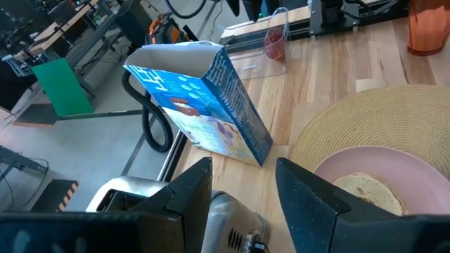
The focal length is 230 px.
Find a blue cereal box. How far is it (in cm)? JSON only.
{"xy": [223, 126], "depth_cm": 40.3}
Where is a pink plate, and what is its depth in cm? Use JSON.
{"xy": [419, 185], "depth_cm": 33.8}
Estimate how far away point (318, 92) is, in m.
0.548
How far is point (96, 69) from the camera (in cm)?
365.6
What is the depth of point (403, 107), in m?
0.436
